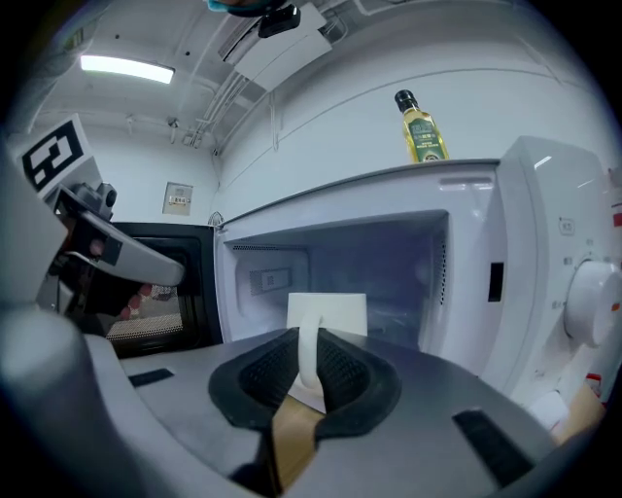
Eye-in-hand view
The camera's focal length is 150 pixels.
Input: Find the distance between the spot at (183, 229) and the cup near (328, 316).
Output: 0.233 metres
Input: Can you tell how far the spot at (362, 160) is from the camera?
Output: 0.770 metres
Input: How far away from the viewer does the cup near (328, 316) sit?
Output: 0.117 metres
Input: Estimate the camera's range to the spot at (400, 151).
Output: 0.627 metres
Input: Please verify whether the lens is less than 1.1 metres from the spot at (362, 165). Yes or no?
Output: yes
